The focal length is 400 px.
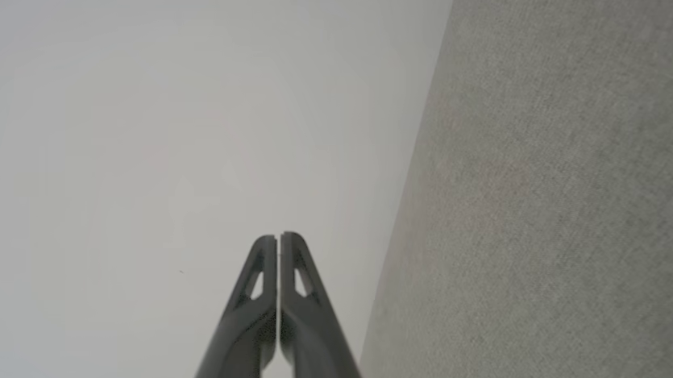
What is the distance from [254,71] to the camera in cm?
49.8

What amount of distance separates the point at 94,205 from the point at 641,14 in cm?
59.7

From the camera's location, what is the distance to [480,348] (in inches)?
10.57

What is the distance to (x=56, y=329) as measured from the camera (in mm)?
611

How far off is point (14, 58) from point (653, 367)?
61.5cm

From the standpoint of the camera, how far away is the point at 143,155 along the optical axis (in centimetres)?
51.7

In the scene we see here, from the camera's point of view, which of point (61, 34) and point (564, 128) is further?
point (61, 34)

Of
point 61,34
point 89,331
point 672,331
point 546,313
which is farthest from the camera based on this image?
point 89,331

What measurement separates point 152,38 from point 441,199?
15.00 inches

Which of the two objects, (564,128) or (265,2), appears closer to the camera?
(564,128)

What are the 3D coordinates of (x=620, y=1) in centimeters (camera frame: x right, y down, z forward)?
(11.4, -7.6, 17.5)

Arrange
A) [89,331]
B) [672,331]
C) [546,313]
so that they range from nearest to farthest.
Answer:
[672,331]
[546,313]
[89,331]

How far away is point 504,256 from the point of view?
248mm

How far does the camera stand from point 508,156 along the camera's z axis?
0.810 feet

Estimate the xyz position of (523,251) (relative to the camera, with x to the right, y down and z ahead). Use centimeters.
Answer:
(9.8, 3.3, 23.0)

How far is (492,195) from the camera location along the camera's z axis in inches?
10.32

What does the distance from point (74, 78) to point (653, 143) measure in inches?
21.42

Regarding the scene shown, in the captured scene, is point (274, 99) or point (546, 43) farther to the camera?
point (274, 99)

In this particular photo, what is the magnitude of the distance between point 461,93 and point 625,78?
146 mm

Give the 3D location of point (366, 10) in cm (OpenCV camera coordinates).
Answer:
(3.7, -22.0, 49.6)

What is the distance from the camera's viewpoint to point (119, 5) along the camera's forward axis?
43.2cm

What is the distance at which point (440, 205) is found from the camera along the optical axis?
34.4cm

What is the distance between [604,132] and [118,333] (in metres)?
0.72
